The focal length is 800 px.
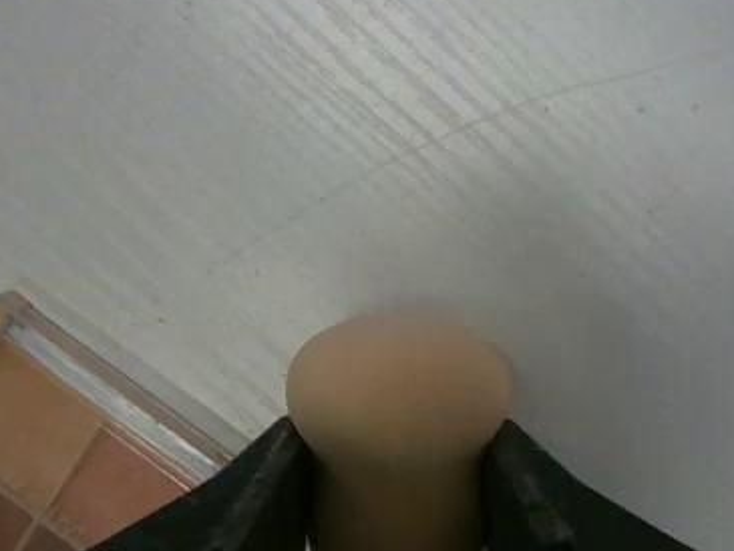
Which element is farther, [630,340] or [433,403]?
[630,340]

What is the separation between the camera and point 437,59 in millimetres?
150

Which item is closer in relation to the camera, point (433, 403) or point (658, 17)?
point (433, 403)

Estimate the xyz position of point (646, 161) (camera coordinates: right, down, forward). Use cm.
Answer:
(5.1, -2.1, 14.5)

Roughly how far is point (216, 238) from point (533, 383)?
68 mm

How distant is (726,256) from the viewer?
14.4 cm

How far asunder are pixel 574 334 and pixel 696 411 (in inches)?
1.08

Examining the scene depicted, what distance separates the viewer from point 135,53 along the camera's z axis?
0.520ft

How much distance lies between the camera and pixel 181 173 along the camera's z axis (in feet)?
0.52

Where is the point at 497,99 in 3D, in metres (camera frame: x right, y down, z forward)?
(0.024, -0.032, 0.149)

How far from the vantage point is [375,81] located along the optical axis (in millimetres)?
152

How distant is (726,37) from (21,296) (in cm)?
14.6

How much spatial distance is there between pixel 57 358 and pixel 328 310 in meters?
0.06

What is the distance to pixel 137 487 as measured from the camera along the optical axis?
16.0 cm

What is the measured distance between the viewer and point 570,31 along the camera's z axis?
0.15 m

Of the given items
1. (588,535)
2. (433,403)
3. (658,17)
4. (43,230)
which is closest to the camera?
(588,535)

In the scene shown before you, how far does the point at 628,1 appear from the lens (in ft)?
0.47

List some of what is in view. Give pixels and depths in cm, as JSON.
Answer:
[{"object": "square palette", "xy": [21, 449], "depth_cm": 16.2}, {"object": "peach sponge", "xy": [397, 371], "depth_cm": 12.5}]
